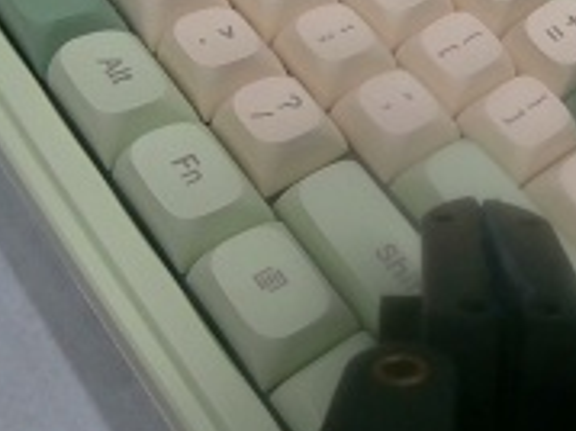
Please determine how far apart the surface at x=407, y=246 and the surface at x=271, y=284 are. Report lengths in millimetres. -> Approximately 21 mm.
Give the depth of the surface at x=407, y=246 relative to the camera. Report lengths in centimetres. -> Approximately 10.6 cm.
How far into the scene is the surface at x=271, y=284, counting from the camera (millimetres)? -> Approximately 106 mm.
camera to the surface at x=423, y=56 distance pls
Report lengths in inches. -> Approximately 5.1 in.
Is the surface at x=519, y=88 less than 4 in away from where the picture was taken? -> No.
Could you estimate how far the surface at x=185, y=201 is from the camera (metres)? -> Approximately 0.114 m.
